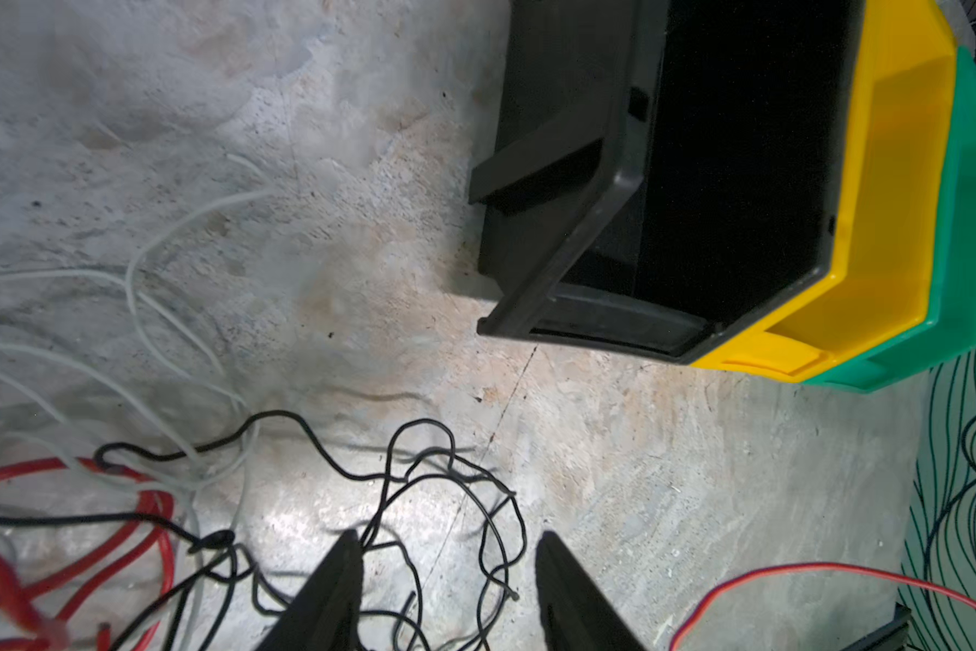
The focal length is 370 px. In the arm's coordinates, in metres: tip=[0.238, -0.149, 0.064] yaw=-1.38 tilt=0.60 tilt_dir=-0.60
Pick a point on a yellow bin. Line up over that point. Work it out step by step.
Yellow bin: pixel (868, 301)
Spot straight below the gripper: (379, 465)
Error right in the picture: about 0.264 m
Error up in the picture: about 0.063 m
Picture right, in the arm's axes = (cos(yaw), sin(yaw)) = (cos(-1.38), sin(-1.38)) = (0.190, -0.982)
Picture up, in the arm's axes = (-sin(yaw), cos(yaw)) = (0.982, 0.190)
Move = error right * picture right + error up * picture up = 0.264 * (0.190, -0.982) + 0.063 * (0.982, 0.190) = (0.112, -0.247) m
Goal = tip + move = (0.238, -0.149) + (0.112, -0.247) = (0.350, -0.396) m
Distance to move = sqrt(0.112^2 + (-0.247)^2) = 0.271 m
Lined up already (within 0.02 m)? 0.271 >= 0.02, so no
